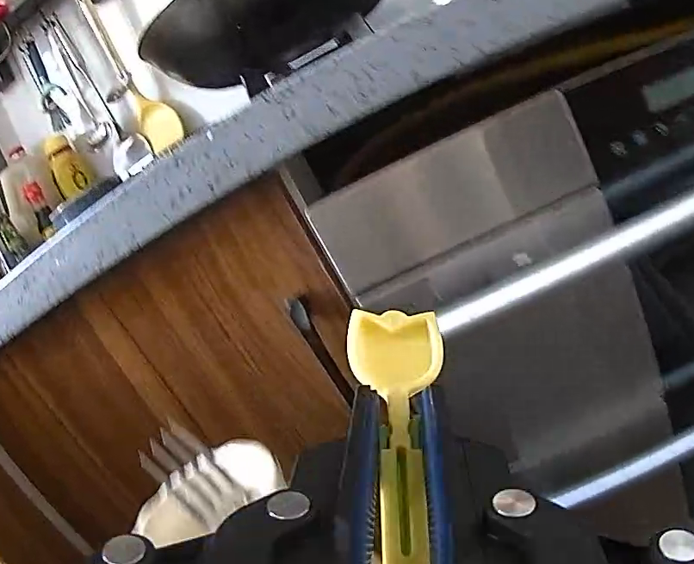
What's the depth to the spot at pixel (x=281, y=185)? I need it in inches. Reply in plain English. I'd estimate 14.8 inches.
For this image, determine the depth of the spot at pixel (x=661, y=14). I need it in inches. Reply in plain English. Depth: 14.5 inches.
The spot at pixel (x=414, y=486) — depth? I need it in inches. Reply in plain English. Roughly 4.2 inches from the viewpoint.
